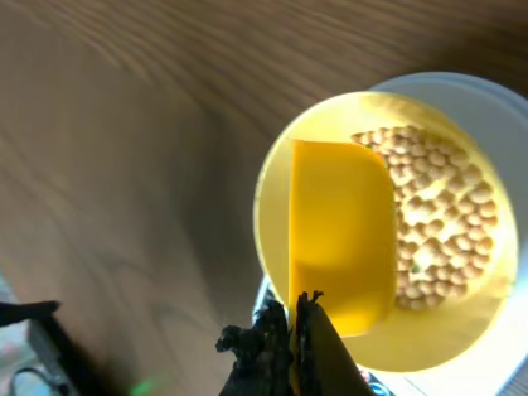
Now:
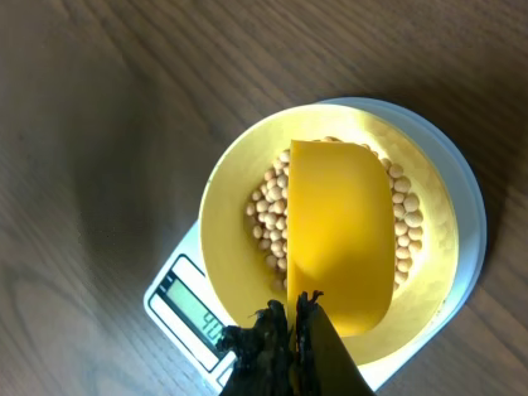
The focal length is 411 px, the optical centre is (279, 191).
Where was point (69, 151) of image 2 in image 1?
[175, 197]
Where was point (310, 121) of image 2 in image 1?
[336, 116]
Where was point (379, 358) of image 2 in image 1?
[454, 357]
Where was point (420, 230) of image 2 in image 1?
[492, 203]
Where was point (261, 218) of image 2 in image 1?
hidden
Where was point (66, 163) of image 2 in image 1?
[174, 207]
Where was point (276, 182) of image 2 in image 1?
hidden
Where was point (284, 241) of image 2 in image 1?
hidden
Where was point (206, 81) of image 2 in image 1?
[264, 104]
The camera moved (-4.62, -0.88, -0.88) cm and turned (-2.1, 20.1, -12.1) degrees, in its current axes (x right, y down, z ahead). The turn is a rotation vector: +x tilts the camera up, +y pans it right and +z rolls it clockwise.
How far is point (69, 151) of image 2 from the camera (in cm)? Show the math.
Match in image 1: (175, 197)
Lens distortion: small
Corrected for the turn = (175, 197) rotated by (2.1, -20.1, 12.1) degrees = (3, 139)
Shift in x = 3 - 69 = -66 px
Pixels from centre = 3 - 279 = -276 px
Depth = (focal length * move right - pixels from centre * move ahead) / shift = (411 * (-4.62) - (-276) * (-0.88)) / (-66) = (-1898.82 - 242.88) / (-66) = -2141.7 / (-66) = 32.4 cm
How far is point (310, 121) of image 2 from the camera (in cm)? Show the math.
Match in image 1: (336, 116)
Lens distortion: small
Corrected for the turn = (336, 116) rotated by (2.1, -20.1, 12.1) degrees = (208, 98)
Shift in x = 208 - 310 = -102 px
Pixels from centre = 208 - 279 = -71 px
Depth = (focal length * move right - pixels from centre * move ahead) / shift = (411 * (-4.62) - (-71) * (-0.88)) / (-102) = (-1898.82 - 62.48) / (-102) = -1961.3 / (-102) = 19.2 cm
